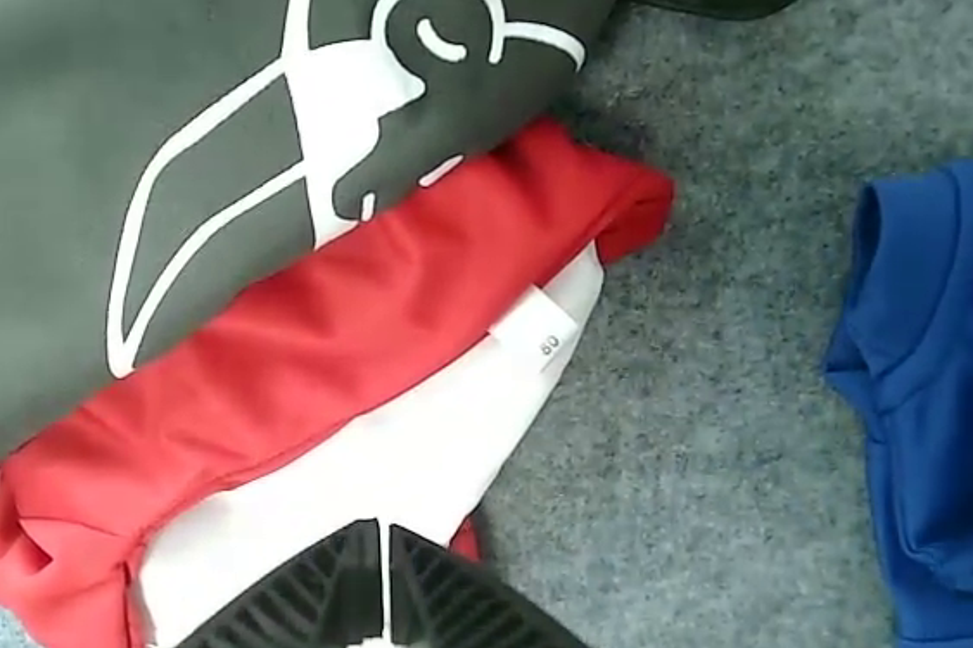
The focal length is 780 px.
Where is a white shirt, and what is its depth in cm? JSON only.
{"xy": [396, 450], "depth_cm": 19.1}
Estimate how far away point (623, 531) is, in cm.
23.1
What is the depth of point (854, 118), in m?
0.207
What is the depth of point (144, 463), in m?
0.187
